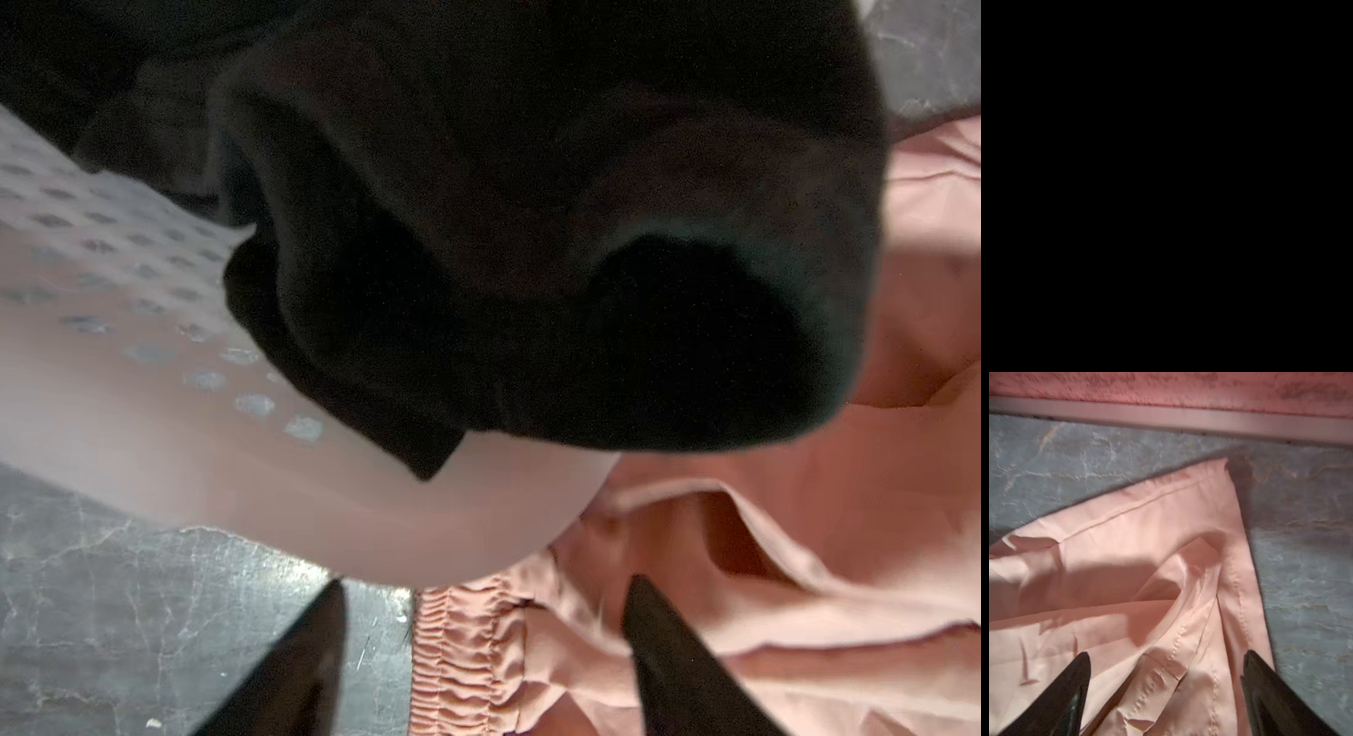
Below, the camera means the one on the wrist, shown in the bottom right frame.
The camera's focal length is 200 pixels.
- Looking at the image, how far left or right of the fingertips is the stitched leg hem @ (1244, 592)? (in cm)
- 7.0 cm right, approximately.
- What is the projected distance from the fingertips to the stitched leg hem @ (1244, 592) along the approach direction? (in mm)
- About 75 mm.
